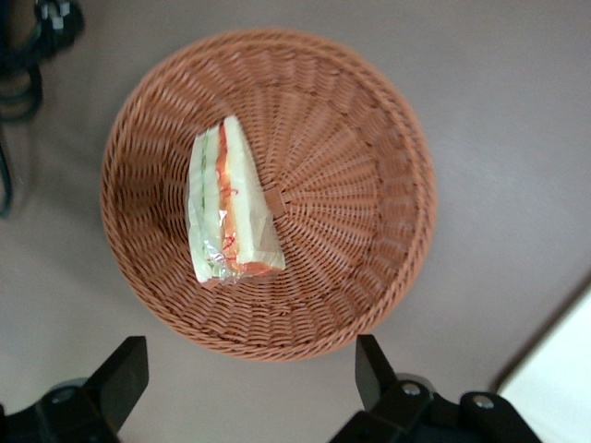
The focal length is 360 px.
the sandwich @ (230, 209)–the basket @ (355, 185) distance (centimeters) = 13.5
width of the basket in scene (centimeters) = 29.2
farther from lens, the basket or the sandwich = basket
